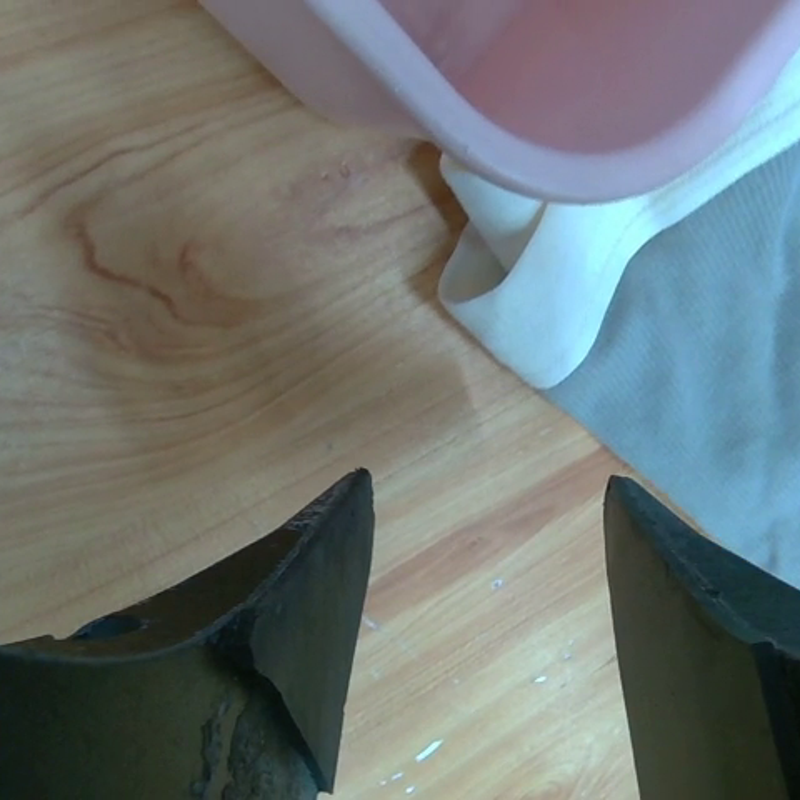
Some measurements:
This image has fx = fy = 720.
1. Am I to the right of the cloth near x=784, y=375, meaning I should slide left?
no
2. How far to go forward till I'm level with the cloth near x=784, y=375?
approximately 6.2 centimetres
